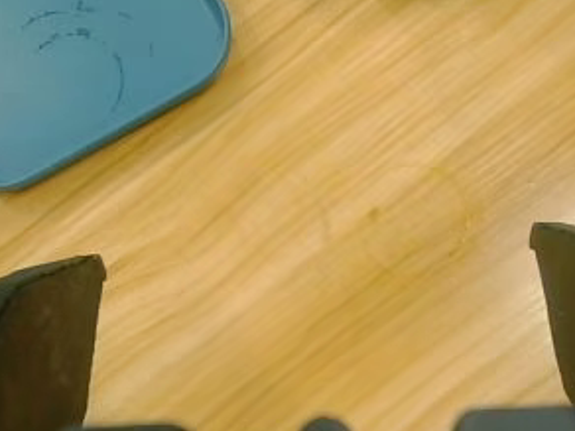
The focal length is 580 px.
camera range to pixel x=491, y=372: 270 millimeters
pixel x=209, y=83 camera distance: 333 millimeters
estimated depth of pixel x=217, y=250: 307 millimeters
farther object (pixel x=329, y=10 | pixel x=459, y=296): Pixel x=329, y=10
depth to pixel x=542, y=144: 296 millimeters
